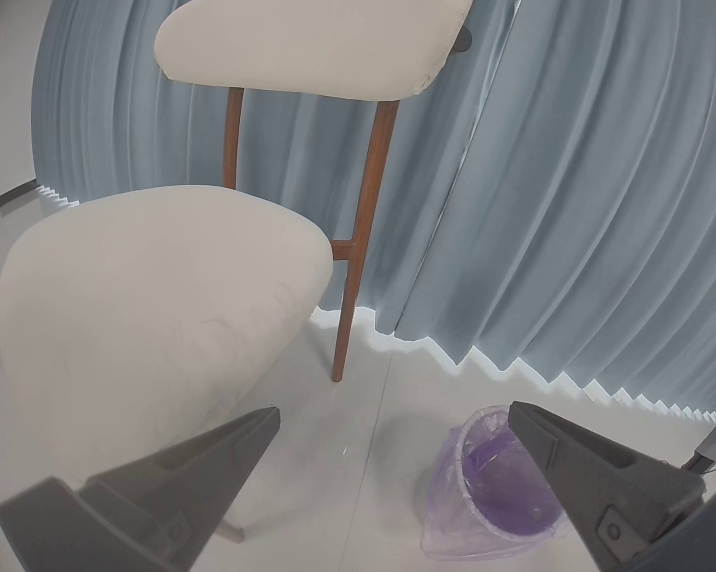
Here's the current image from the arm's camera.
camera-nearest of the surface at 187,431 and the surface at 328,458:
The surface at 187,431
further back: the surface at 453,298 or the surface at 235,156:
The surface at 453,298
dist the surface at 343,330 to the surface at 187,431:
0.412 m
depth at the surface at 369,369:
0.692 m
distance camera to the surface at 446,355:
0.790 m
